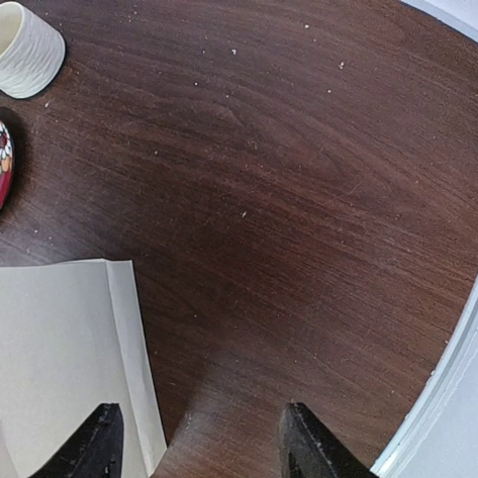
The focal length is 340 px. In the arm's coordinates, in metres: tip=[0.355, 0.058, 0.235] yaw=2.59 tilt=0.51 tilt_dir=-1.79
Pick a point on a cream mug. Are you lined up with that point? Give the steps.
Cream mug: pixel (15, 51)
Going straight down, the gripper lands at: (243, 313)
Gap right in the image ≈ -0.214 m
Gap up in the image ≈ 0.269 m
Image right, in the arm's axes = (cos(yaw), sin(yaw)) = (cos(2.59), sin(2.59)) = (-0.852, 0.524)
Image up, in the arm's axes = (-sin(yaw), cos(yaw)) = (-0.524, -0.852)
Move = gap right * image right + gap up * image up = -0.214 * (-0.852, 0.524) + 0.269 * (-0.524, -0.852) = (0.041, -0.341) m
Target = tip + move = (0.355, 0.058) + (0.041, -0.341) = (0.396, -0.283) m
Length of the move = sqrt(0.041^2 + (-0.341)^2) = 0.343 m
Lined up (within 0.02 m)? 0.343 >= 0.02, so no
